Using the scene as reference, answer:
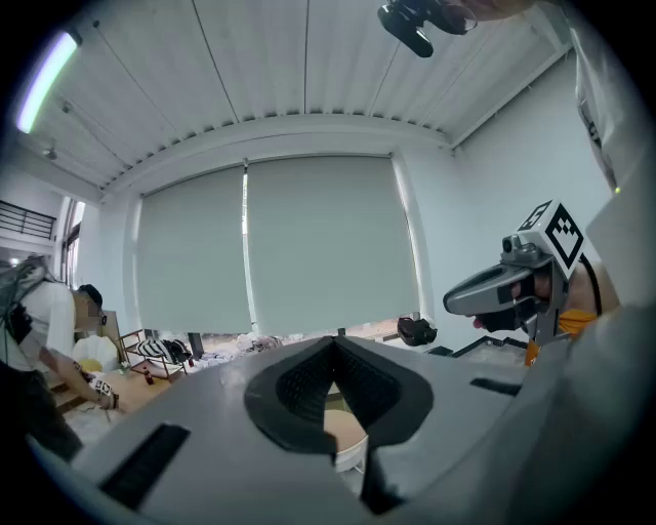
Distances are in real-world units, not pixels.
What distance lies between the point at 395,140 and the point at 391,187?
61.1cm

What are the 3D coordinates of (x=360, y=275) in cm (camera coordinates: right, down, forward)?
(30.7, 14.5, 153.8)

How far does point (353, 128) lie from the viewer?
140.0cm

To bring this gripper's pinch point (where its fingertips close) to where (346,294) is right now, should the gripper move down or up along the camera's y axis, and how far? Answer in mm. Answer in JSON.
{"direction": "down", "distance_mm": 283}

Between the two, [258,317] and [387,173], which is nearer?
[258,317]

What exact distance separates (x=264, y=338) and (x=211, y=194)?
1.697 meters

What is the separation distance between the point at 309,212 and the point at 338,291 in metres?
0.853

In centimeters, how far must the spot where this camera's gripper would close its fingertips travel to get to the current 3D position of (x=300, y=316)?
145.7

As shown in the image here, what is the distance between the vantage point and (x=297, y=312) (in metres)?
1.452

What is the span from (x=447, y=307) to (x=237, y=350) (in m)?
1.722

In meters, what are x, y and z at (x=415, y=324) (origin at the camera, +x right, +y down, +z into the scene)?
(0.836, 0.621, 1.339)

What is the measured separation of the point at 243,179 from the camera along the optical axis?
4.944 feet

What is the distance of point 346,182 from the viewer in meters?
1.613

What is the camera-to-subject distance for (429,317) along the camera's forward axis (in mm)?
1437

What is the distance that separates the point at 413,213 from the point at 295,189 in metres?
1.312

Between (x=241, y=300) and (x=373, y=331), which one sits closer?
(x=241, y=300)

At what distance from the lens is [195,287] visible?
4.468 ft

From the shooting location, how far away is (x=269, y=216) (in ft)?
4.923

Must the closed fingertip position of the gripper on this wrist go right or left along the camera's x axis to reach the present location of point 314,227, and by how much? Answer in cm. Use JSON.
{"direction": "left", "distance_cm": 16.5}

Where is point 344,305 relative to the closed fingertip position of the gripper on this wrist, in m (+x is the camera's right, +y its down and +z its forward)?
(0.142, 0.385, 1.389)

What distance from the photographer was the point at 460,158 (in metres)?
1.548

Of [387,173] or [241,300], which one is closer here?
[241,300]

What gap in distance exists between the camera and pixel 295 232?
1.513 metres

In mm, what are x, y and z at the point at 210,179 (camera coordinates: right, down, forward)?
(-1431, -975, 1471)

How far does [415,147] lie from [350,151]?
84.9cm
